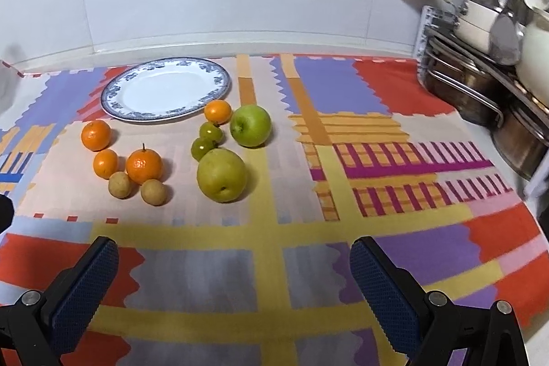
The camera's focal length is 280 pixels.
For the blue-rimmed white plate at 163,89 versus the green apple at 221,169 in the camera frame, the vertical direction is up.
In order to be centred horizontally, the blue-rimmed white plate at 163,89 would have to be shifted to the right.
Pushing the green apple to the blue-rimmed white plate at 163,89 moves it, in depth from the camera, farther
